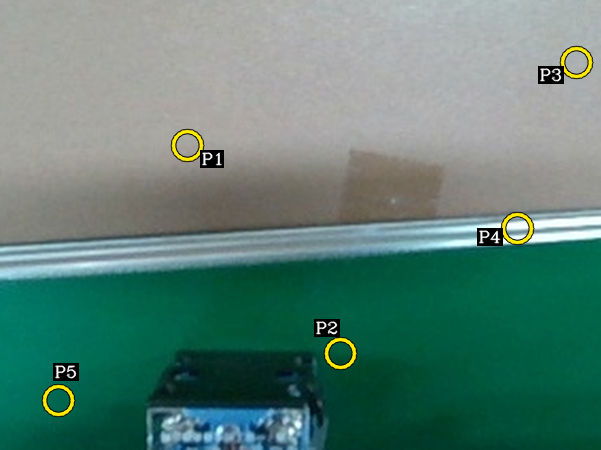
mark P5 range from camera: 199 millimeters.
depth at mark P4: 187 millimeters.
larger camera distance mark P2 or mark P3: Mark P3.
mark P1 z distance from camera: 257 millimeters.
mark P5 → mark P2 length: 68 millimeters.
